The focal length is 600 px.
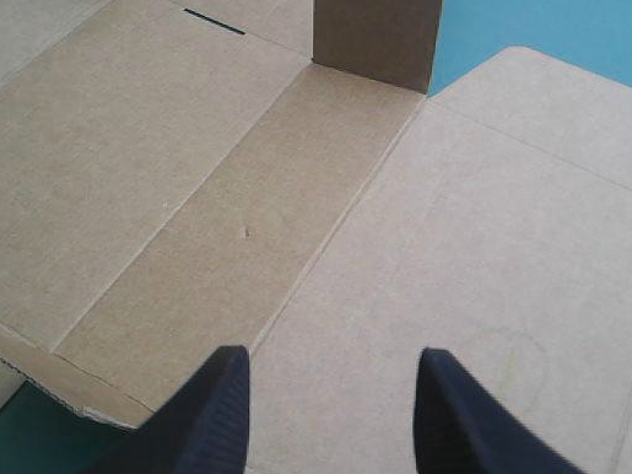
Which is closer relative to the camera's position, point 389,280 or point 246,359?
point 246,359

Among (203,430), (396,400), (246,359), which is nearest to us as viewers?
(203,430)

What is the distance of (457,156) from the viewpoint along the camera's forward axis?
421 millimetres

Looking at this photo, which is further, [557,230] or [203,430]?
[557,230]

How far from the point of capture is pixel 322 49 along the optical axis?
467 mm

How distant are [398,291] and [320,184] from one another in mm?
94

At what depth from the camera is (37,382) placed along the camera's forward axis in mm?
232

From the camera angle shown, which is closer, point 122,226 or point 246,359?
point 246,359

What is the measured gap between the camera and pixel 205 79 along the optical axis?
46.6cm

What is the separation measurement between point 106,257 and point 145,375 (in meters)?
0.084

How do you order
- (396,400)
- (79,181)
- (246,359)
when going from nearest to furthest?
(246,359) → (396,400) → (79,181)

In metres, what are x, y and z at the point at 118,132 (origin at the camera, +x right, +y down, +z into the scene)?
(-0.141, -0.075, 0.435)

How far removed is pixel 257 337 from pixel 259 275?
4.0 centimetres

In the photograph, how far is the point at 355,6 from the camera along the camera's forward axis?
0.426 m

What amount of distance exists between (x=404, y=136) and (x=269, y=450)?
234 mm

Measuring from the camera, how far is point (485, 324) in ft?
1.140

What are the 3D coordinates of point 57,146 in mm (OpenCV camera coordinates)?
(-180, -63, 427)

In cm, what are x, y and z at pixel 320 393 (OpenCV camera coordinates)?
(0.3, 8.4, 32.5)

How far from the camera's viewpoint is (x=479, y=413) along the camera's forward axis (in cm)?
9.3

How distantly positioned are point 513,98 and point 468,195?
105mm

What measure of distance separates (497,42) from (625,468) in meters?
0.333

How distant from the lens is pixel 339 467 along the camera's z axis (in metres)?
0.304

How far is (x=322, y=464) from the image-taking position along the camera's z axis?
12.00 inches
